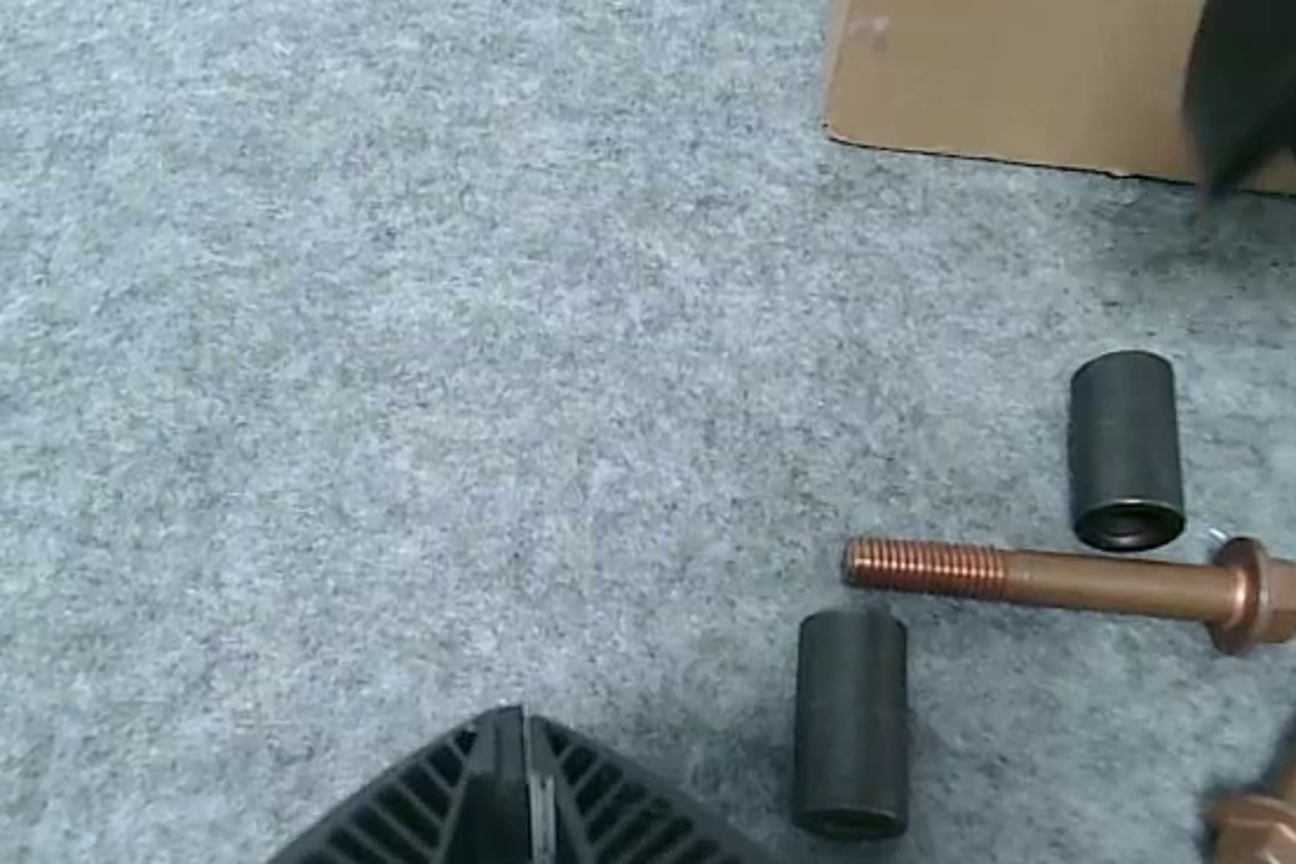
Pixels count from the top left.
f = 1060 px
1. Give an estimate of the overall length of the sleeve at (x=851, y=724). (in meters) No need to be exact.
About 0.03 m.
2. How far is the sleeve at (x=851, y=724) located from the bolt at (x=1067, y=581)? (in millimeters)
It's about 39 mm.
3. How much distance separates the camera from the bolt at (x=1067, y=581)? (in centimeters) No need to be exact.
I'd say 15 cm.
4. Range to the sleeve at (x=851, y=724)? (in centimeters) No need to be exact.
That's 14 cm.
